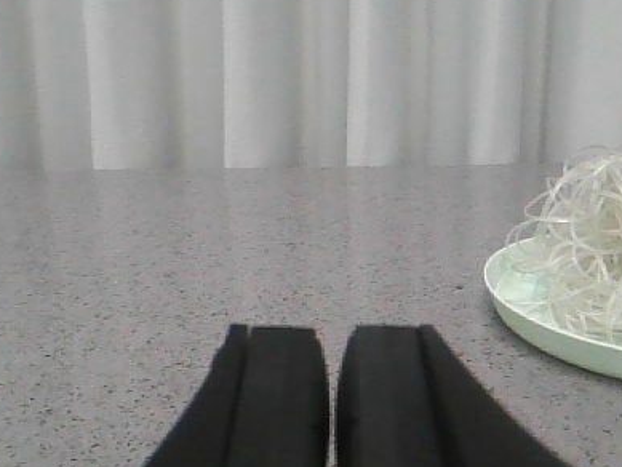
### Estimate how far from the lens the plate seen at <589, 347> is.
roughly 35.9 cm

### Estimate how far from the lens the spot at pixel <170, 8> is.
roughly 77.5 cm

### Estimate how far from the lens the spot at pixel <192, 280> is.
roughly 50.1 cm

### Estimate how far from the lens the spot at pixel <398, 349> is.
roughly 11.0 cm

### Estimate how far from the lens the spot at pixel <472, 242> is.
roughly 56.1 cm

